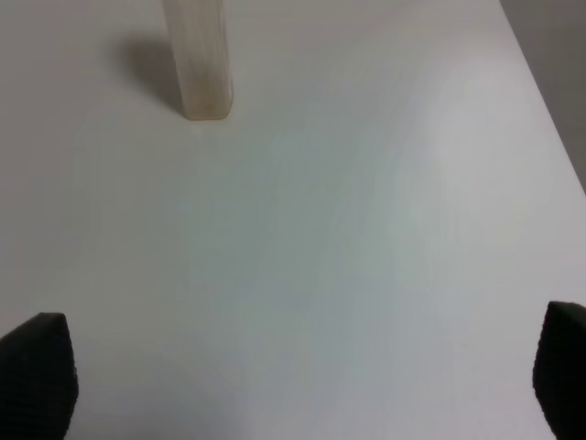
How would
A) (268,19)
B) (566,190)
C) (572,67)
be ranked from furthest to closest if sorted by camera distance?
(572,67), (268,19), (566,190)

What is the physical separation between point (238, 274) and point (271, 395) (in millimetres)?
93

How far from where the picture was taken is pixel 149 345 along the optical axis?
1.201ft

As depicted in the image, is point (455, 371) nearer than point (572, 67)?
Yes

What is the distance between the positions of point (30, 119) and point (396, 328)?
0.359 metres

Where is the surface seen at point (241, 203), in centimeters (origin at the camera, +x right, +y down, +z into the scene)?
(-4.0, -1.7, 44.3)

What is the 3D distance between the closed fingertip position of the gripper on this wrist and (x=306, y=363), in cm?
25.1

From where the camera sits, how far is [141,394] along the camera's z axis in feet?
1.136

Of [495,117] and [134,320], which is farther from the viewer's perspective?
[495,117]

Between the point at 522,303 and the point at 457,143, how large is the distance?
16.3 centimetres

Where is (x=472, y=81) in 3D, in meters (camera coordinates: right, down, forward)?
(0.180, -0.141, 0.550)

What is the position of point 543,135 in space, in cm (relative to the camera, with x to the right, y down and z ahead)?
(22.9, -8.0, 50.6)

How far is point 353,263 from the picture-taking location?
0.412 m

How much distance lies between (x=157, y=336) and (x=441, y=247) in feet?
0.723

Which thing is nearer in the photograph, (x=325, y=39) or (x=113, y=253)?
(x=113, y=253)

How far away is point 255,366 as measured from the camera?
361 millimetres

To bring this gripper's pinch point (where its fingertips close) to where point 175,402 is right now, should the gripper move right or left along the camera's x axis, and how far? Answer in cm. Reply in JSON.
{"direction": "left", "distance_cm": 7.6}

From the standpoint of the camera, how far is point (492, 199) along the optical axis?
457 mm

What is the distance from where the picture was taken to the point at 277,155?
47.7 centimetres

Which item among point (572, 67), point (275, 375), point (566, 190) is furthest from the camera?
point (572, 67)

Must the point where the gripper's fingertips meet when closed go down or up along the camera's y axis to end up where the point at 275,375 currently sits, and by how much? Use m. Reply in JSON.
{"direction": "down", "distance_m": 0.067}

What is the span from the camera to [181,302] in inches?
15.22

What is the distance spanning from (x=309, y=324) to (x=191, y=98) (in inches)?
8.83

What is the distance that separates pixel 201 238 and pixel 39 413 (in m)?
0.330

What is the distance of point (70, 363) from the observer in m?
0.102

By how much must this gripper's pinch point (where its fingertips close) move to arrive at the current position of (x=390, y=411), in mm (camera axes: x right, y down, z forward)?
(57, 86, 227)

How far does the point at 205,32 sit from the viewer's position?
0.426 metres
